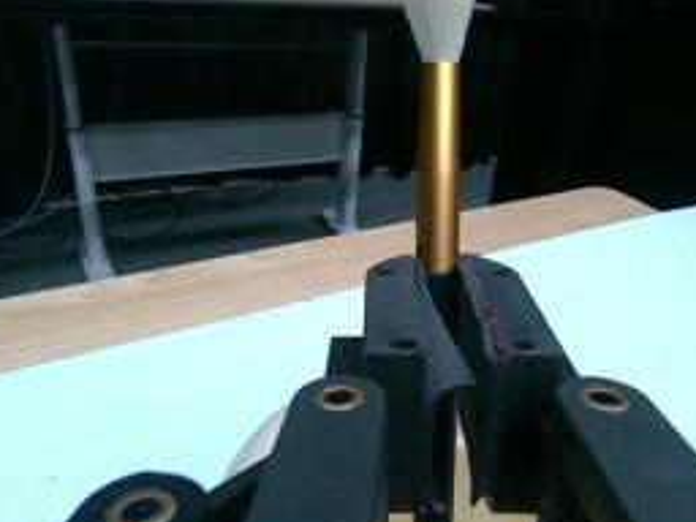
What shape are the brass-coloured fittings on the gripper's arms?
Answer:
Round, like rings
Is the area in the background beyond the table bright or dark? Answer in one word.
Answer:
Dark
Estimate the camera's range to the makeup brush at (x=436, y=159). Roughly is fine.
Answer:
0.1 meters
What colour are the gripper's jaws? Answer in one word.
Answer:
Black
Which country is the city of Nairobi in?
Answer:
Nairobi is in Kenya.
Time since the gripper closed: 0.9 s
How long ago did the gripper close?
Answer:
The gripper closed 0.9 s ago.
